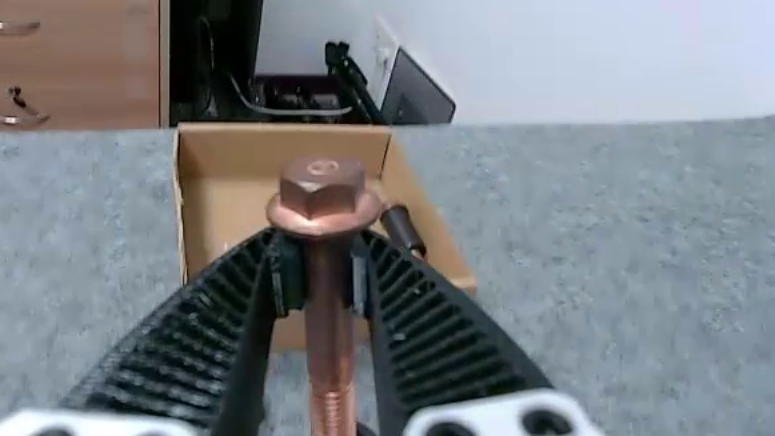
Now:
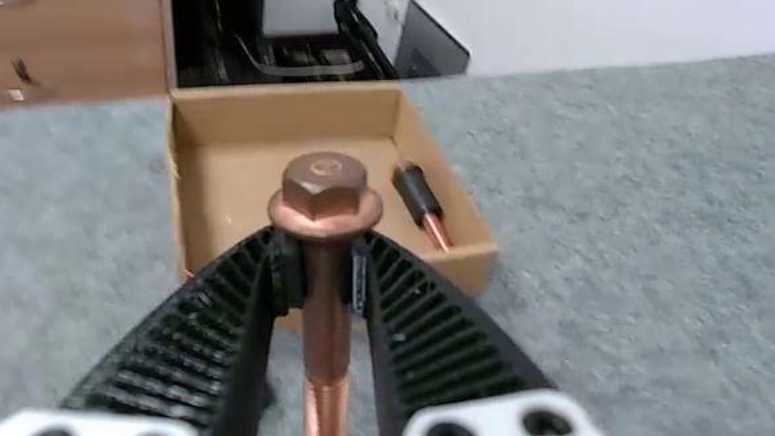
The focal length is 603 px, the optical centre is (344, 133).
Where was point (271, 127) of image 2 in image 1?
[271, 162]
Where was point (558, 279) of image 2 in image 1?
[531, 317]
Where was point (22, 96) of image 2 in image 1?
[16, 123]
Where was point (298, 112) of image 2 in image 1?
[297, 150]
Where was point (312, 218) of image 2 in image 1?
moved
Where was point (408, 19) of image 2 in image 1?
[397, 67]
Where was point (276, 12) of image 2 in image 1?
[269, 54]
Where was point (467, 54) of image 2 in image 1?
[453, 105]
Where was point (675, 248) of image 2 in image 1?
[640, 294]
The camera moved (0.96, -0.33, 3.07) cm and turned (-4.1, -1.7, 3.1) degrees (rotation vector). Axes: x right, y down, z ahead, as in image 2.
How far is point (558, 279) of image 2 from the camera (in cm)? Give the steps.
In image 1: (531, 317)
Lens distortion: small
Without the rotation = (531, 317) rotated by (4.1, 1.7, -3.1) degrees = (556, 262)
Parallax in y = 262 - 279 = -17 px
Pixels from centre = 262 - 133 = 129 px
Depth = (focal length × move down - pixels from centre × move ahead) / parallax = (603 × (-0.33) - 129 × 3.07) / (-17) = (-198.99 - 396.03) / (-17) = -595.02 / (-17) = 35.0 cm
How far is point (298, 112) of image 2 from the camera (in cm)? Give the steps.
In image 1: (297, 150)
Lens distortion: small
Without the rotation = (297, 150) rotated by (4.1, 1.7, -3.1) degrees = (315, 109)
Parallax in x = 315 - 298 = 17 px
Pixels from centre = 315 - 344 = -29 px
Depth = (focal length × move right - pixels from centre × move ahead) / parallax = (603 × 0.96 - (-29) × 3.07) / 17 = (578.88 - (-89.03)) / 17 = 667.91 / 17 = 39.3 cm
